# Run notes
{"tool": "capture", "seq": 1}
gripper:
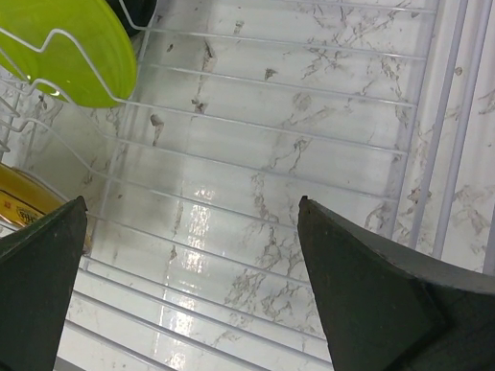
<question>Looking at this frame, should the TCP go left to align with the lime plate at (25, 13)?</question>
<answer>Yes.</answer>
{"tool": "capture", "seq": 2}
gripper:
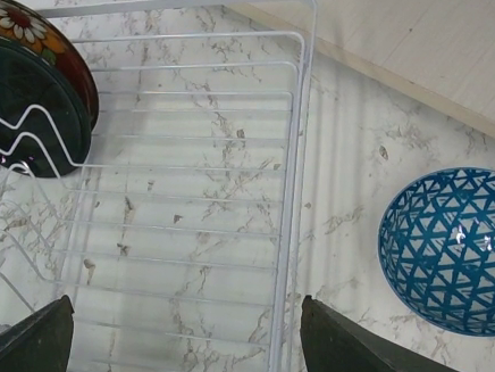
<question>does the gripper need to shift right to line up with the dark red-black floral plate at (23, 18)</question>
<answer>No.</answer>
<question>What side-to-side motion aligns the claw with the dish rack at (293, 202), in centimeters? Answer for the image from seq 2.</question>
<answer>Right by 9.4 cm.</answer>
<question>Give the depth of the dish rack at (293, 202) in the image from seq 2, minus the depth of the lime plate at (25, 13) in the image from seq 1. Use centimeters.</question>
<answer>14.6 cm.</answer>
